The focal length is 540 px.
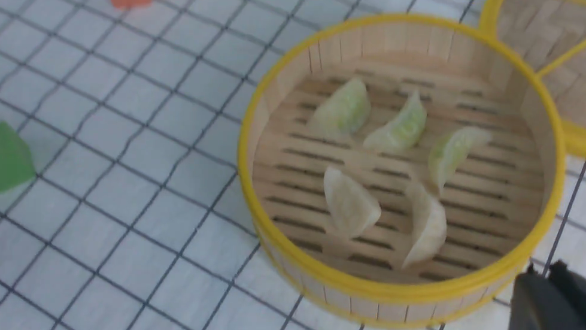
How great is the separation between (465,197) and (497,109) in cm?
7.9

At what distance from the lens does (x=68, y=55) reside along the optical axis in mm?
570

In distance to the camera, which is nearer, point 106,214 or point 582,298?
point 582,298

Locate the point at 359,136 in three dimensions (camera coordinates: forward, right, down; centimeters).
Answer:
(41.3, 5.1, -2.2)

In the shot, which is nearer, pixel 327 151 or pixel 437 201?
pixel 437 201

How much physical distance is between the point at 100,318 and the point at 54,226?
98 mm

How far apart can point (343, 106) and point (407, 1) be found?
17.6 centimetres

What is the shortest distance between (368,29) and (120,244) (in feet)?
0.841

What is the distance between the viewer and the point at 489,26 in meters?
0.448

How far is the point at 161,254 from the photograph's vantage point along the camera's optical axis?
427 mm

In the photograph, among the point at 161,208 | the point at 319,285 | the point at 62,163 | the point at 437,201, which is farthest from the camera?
the point at 62,163

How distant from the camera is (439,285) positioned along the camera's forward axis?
310 millimetres

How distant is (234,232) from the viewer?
0.425 meters

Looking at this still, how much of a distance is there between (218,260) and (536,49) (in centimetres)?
30.3

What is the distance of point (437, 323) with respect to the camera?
1.172 feet

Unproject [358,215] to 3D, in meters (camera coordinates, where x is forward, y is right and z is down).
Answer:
(0.374, 0.045, 0.035)

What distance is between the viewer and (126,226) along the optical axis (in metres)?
0.448

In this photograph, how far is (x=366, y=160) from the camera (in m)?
0.402

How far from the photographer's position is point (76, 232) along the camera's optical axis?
0.454 metres

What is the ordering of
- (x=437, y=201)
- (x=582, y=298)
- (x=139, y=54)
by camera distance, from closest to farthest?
(x=582, y=298) → (x=437, y=201) → (x=139, y=54)

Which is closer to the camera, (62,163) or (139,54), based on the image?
(62,163)

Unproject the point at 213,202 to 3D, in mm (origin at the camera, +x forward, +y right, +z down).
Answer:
(444, -64, 31)

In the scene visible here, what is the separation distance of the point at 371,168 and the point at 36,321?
273 mm
